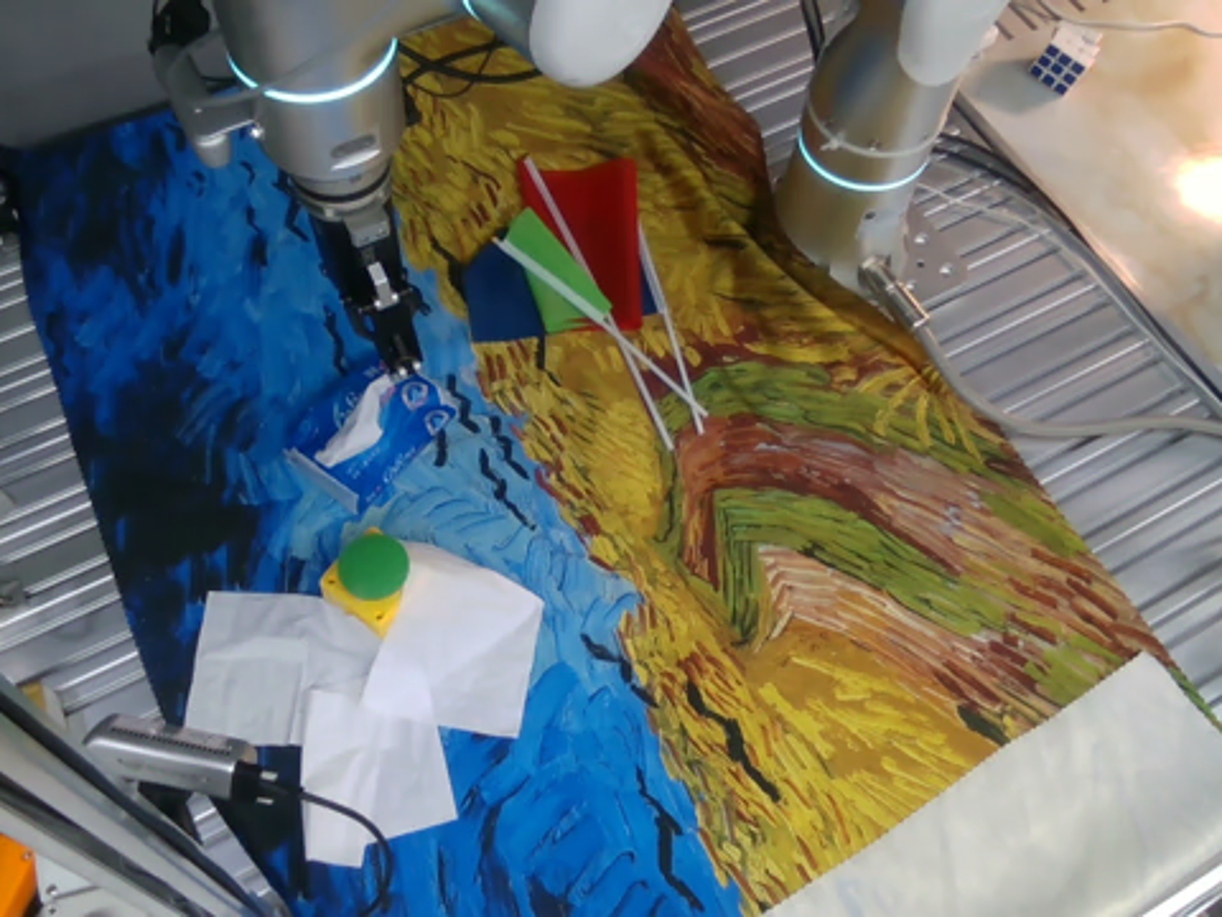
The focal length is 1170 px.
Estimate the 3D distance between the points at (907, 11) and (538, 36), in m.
0.403
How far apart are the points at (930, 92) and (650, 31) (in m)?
0.418
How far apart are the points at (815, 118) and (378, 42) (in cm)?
51.5
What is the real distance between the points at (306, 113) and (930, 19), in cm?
49.2
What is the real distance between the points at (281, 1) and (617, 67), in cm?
18.6
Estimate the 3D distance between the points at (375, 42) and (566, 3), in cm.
12.8
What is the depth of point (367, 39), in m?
0.670
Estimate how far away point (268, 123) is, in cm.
71.2
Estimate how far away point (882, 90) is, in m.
0.983
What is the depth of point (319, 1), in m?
0.626
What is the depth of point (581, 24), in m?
0.618
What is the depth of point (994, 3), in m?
0.917
